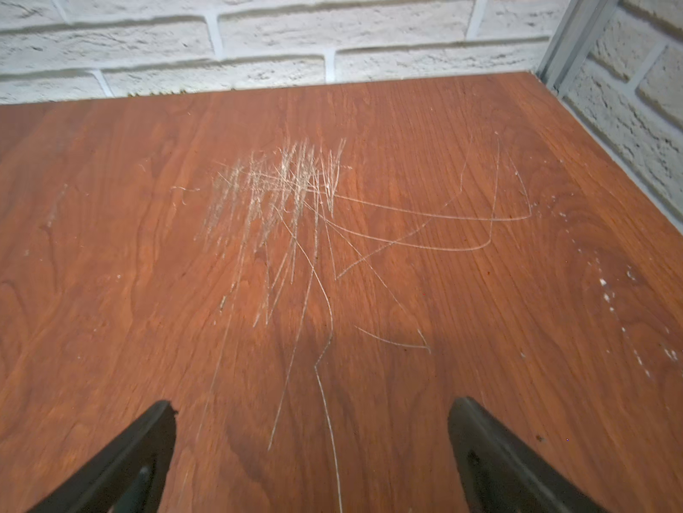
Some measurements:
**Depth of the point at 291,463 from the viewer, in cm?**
about 14.2cm

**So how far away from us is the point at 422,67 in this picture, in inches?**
about 15.1in

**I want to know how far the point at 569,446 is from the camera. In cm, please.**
about 15.1cm

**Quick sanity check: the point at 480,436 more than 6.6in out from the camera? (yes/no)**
no

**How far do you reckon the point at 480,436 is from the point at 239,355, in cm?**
about 13.2cm

